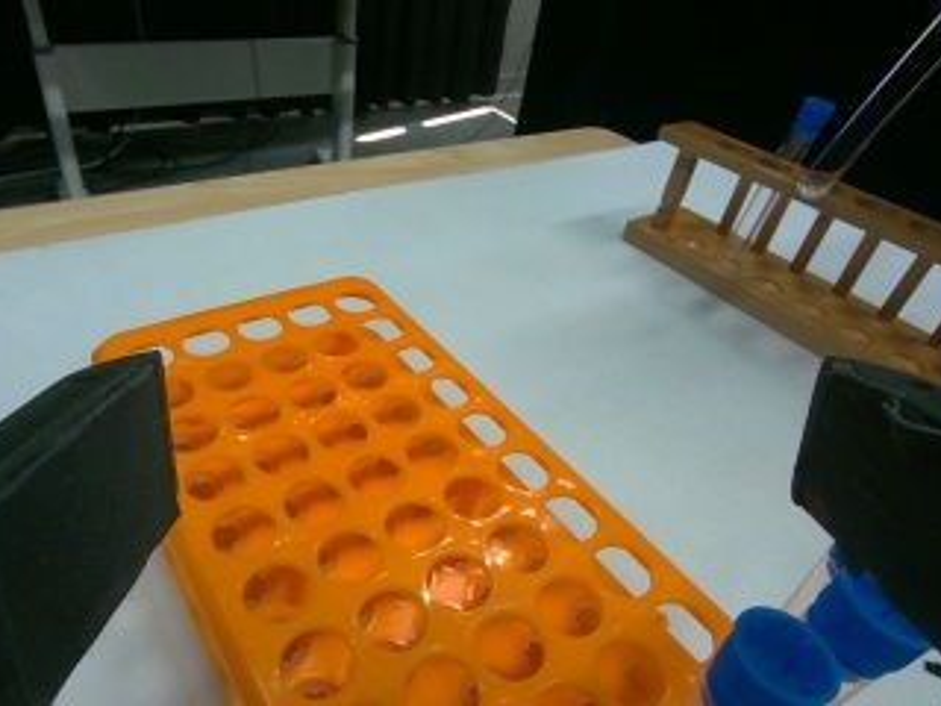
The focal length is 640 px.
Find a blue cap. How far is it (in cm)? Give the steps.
Position in the image: (774, 669)
Endpoints: (718, 655), (830, 655)
Span in the image = 830 - 718 = 112 px
Physical span ≈ 1.7 cm
Distance = focal length · physical span / span in the image = 640 · 1.7 / 112 = 9.7 cm
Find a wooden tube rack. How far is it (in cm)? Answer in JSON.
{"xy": [810, 307], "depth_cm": 40.3}
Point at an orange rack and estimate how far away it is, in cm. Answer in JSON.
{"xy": [413, 566], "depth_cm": 18.3}
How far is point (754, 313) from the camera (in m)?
0.41
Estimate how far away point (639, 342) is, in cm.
37.2
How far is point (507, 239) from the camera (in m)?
0.45
